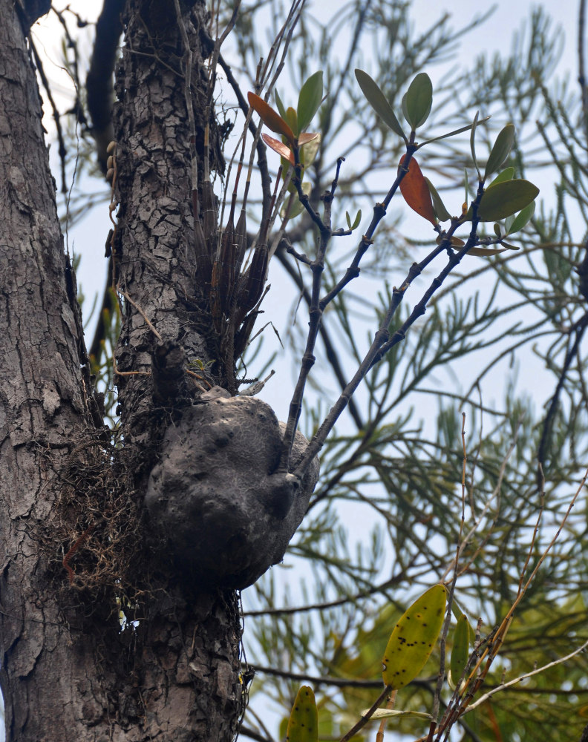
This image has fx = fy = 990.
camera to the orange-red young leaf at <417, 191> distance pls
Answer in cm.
Approx. 78.9 cm
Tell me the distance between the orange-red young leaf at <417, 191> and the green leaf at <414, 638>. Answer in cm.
Approx. 35.7 cm
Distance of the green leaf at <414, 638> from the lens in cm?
Approx. 79.0 cm
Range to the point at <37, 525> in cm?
Approx. 76.4 cm
